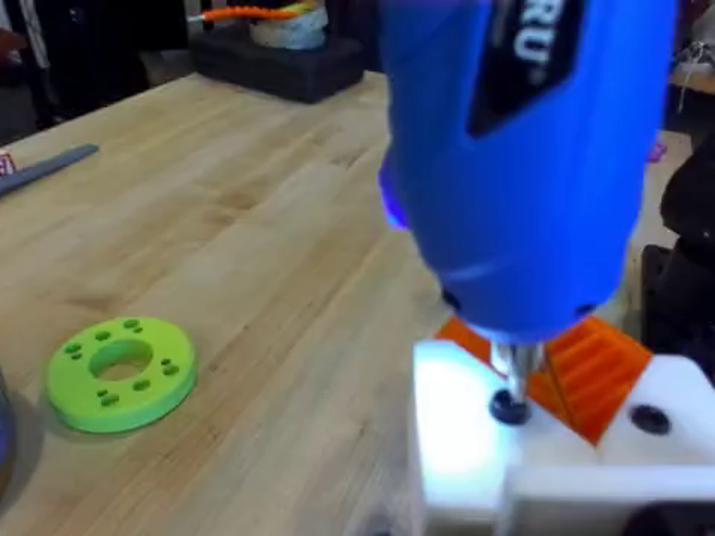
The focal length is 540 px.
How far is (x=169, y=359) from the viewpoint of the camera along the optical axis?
0.36 m

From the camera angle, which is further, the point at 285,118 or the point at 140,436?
the point at 285,118

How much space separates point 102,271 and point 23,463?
18.5 centimetres

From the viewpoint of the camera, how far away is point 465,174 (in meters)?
0.09

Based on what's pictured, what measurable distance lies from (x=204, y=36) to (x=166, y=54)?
5.986ft

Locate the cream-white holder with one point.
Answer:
[461, 432]

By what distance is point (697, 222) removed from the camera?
0.37m

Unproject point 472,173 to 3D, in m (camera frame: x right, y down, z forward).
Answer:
(0.018, -0.015, 0.085)

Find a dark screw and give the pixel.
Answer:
(508, 405)

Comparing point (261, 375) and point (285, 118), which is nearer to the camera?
point (261, 375)

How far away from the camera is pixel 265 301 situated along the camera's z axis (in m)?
0.44

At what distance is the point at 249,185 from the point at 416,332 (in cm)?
28.2

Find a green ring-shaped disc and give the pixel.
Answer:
[124,371]

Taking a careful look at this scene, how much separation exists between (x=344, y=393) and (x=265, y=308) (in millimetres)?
107

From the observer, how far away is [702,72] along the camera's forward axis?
1.61m

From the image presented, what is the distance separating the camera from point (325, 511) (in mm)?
299

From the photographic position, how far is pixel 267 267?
18.90 inches

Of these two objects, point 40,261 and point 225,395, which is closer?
point 225,395

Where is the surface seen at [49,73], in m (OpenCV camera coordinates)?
(-1.404, -0.890, 2.580)

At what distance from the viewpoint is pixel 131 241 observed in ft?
1.65
